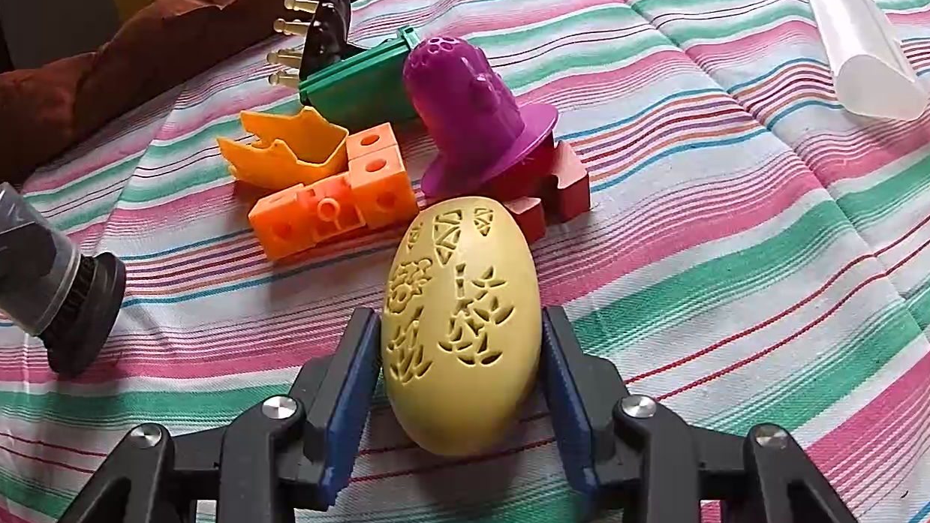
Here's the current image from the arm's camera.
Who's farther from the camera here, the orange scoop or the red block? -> The orange scoop
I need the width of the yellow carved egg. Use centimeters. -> 3.9 centimetres
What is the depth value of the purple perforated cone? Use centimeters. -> 14.9 centimetres
